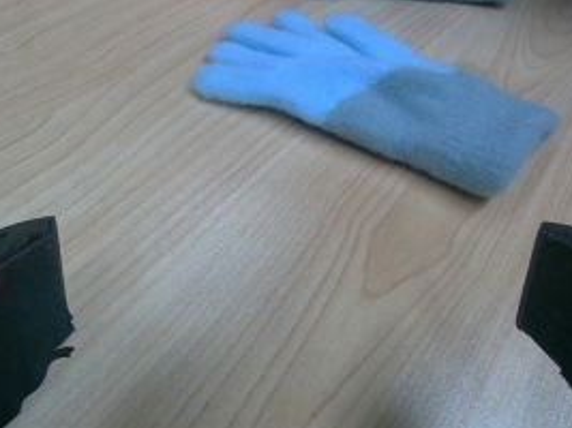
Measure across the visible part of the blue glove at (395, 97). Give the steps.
True size ≈ 13.0 cm
Endpoints: (224, 36), (536, 148)
Size in the image = √((536 - 224)² + (148 - 36)²) = 331 px
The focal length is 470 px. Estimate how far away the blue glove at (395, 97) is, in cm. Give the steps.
Depth = focal length · true size / size in the image = 470 · 13.0 / 331 = 18.5 cm
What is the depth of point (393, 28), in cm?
22.8
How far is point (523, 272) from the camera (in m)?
0.14
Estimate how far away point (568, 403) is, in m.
0.12
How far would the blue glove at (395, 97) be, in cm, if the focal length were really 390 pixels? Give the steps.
Depth = focal length · true size / size in the image = 390 · 13.0 / 331 = 15.3 cm
